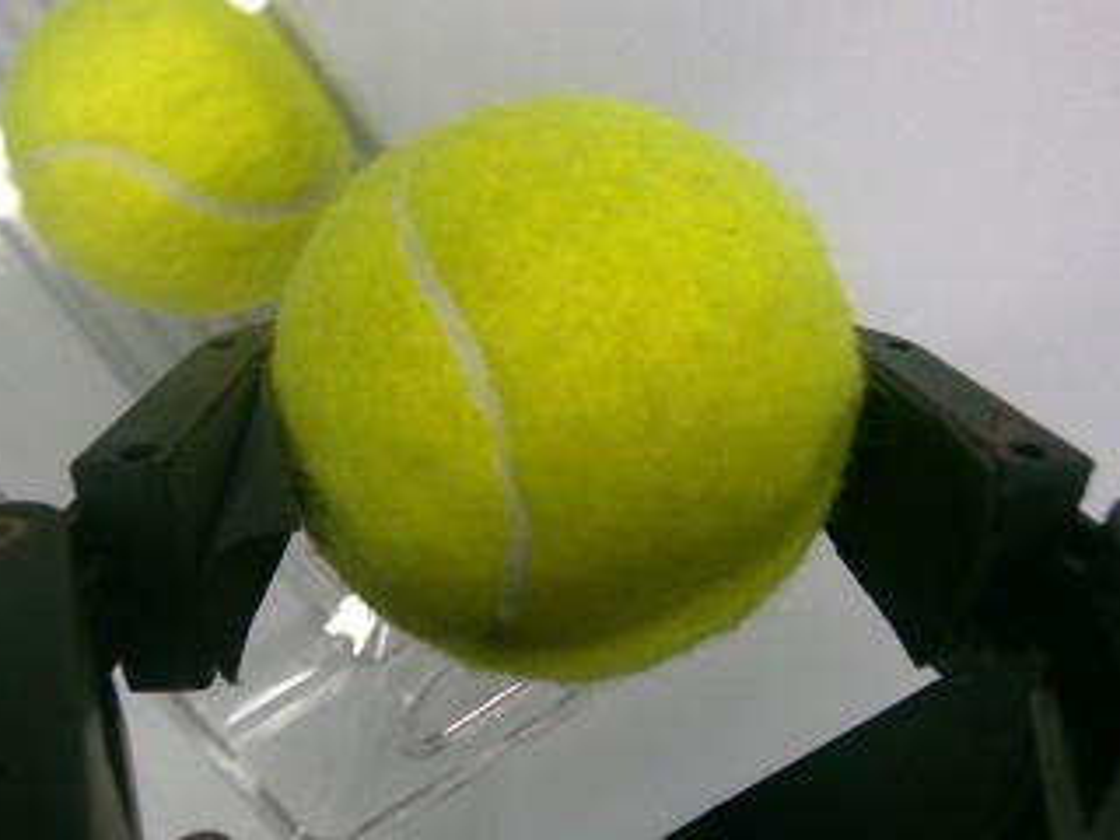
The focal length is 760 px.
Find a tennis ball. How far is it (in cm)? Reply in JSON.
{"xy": [565, 372], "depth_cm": 6.8}
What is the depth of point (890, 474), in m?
0.09
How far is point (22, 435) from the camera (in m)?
0.21
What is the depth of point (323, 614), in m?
0.23
